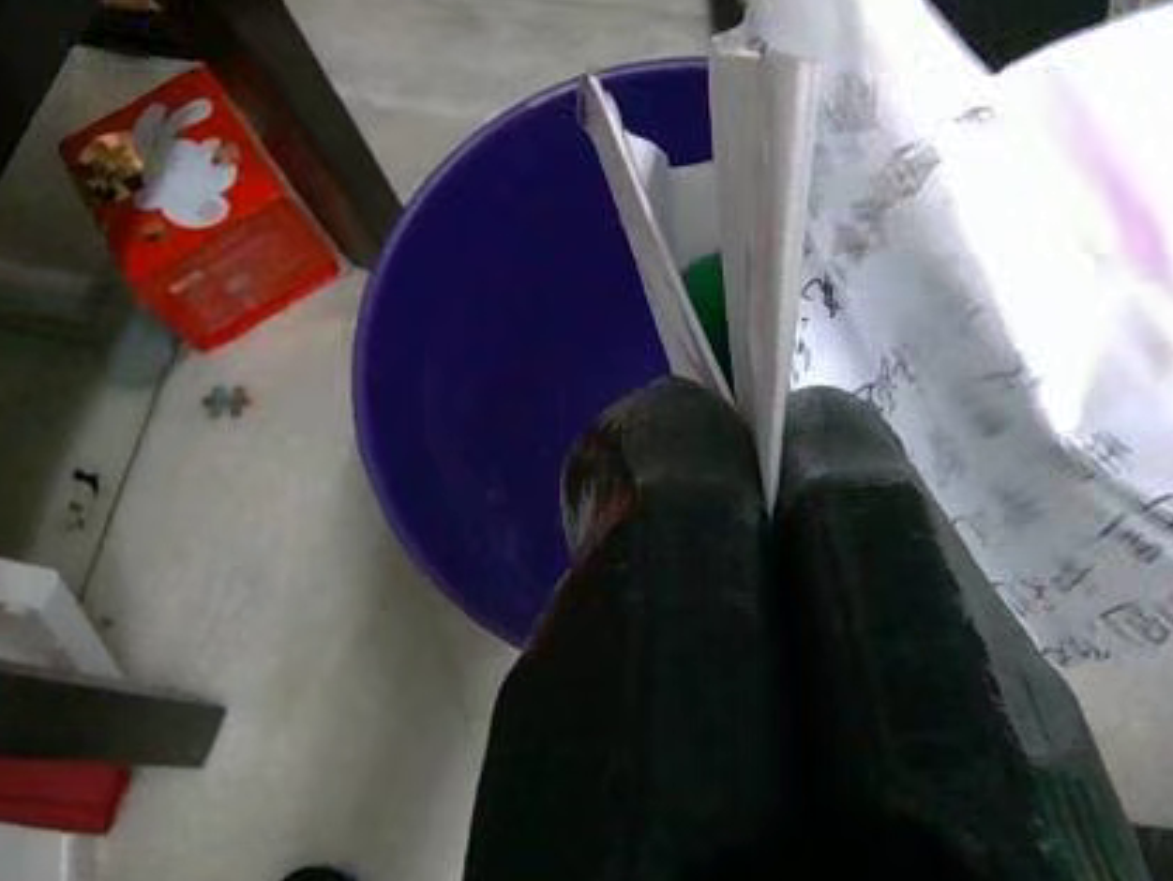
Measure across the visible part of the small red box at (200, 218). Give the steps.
Actual size: about 16.2 cm
Opposite edges: (132, 105), (262, 319)
Apparent size = sqrt((262 - 132)^2 + (319 - 105)^2) = 250 px
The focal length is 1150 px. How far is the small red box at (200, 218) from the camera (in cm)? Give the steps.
Depth = focal length * actual size / apparent size = 1150 * 16.2 / 250 = 74.5 cm
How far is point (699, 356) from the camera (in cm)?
10.2
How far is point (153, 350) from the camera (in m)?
0.803
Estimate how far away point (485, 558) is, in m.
0.512
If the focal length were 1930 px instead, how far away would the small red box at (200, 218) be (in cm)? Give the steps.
Depth = focal length * actual size / apparent size = 1930 * 16.2 / 250 = 125.1 cm
